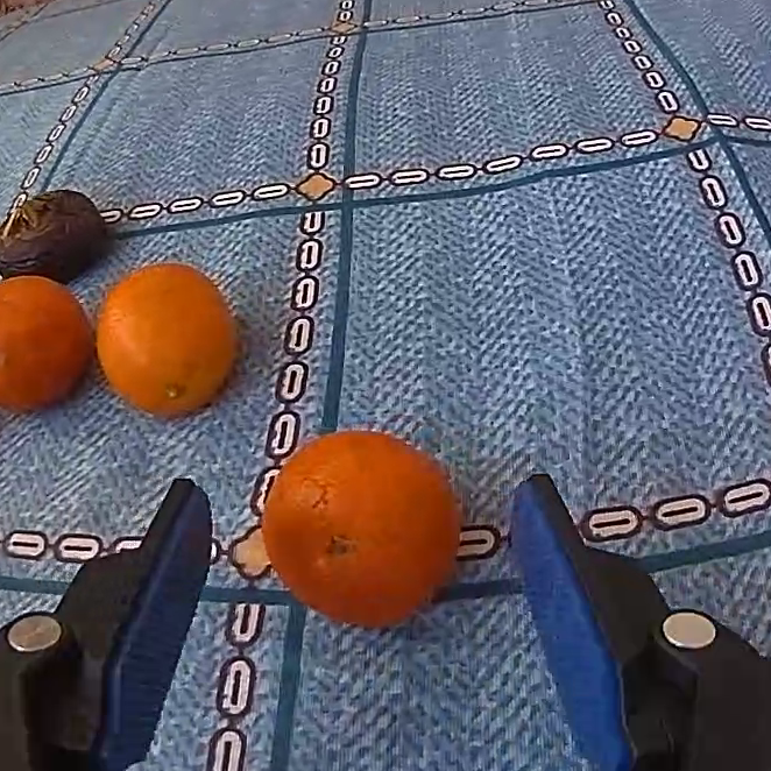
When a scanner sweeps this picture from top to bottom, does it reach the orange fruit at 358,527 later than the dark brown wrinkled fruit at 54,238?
yes
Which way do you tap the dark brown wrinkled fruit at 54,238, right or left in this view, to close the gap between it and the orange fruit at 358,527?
right
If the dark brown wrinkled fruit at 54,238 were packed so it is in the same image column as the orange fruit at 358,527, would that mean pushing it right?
yes
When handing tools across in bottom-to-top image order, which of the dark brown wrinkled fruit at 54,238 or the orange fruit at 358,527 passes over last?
the dark brown wrinkled fruit
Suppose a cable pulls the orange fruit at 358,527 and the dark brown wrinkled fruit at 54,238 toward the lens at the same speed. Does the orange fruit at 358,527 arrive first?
yes
